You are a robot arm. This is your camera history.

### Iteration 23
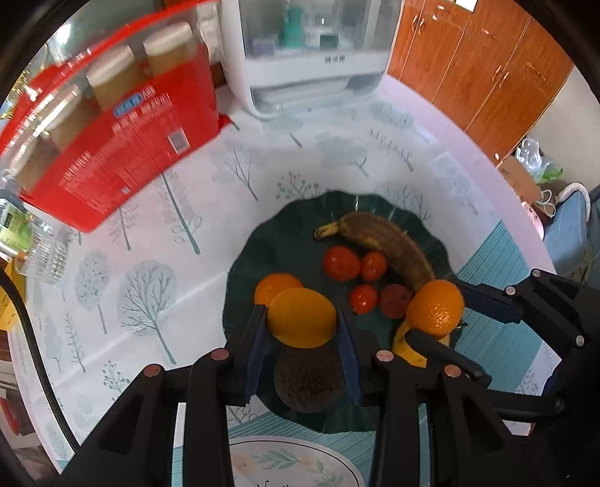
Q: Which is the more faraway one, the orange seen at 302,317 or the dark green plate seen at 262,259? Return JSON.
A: {"value": "dark green plate"}

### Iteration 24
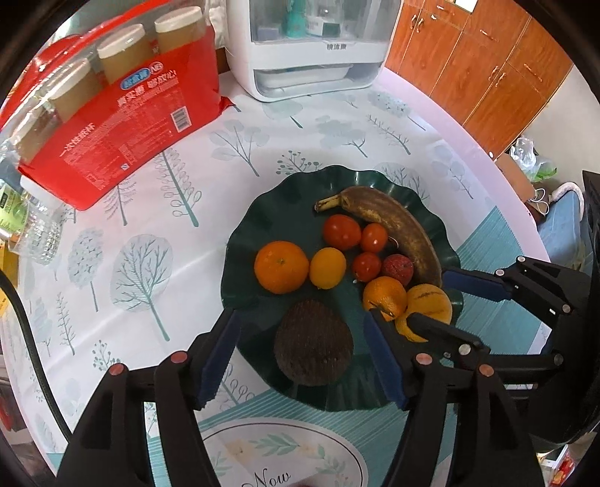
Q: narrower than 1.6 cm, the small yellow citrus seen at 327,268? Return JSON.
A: {"value": false}
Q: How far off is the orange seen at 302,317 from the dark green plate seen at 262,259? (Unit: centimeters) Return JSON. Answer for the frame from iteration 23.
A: {"value_cm": 12.1}
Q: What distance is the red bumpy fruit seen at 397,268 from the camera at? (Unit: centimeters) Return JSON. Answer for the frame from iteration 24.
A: {"value_cm": 19.8}
